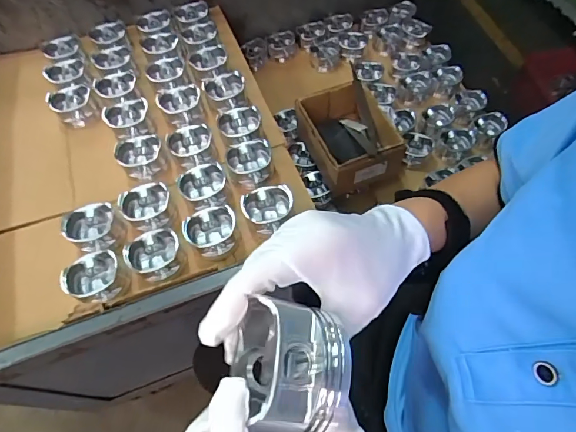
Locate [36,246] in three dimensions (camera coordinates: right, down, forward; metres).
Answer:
(-0.389, 0.047, 0.655)

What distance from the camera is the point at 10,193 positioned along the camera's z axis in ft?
2.351

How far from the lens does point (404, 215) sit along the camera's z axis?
305mm

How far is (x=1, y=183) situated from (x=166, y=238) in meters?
0.327

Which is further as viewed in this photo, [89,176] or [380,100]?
[380,100]

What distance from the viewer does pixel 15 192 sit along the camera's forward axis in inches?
28.22

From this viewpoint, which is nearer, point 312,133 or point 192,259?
point 192,259

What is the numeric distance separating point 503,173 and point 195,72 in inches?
24.15

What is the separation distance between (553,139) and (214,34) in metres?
0.722

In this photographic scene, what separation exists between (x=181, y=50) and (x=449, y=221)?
68.9 cm

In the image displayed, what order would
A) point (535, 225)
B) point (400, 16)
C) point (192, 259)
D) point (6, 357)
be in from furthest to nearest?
point (400, 16) → point (192, 259) → point (6, 357) → point (535, 225)

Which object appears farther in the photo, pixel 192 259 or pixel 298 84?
pixel 298 84

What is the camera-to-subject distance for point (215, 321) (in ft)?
0.810

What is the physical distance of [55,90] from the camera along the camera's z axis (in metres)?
0.783

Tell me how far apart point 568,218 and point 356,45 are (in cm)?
91.7

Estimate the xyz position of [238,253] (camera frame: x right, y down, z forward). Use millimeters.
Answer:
(-75, 58, 633)

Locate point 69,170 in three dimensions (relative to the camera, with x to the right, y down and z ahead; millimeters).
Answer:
(-375, -77, 724)

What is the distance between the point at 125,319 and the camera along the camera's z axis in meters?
0.473

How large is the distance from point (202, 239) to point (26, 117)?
0.401 meters

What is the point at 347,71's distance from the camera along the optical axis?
104.0 cm

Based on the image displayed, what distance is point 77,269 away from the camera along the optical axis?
610 millimetres

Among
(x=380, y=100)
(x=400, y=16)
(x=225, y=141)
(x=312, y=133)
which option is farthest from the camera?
(x=400, y=16)

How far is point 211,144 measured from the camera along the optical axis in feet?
2.338
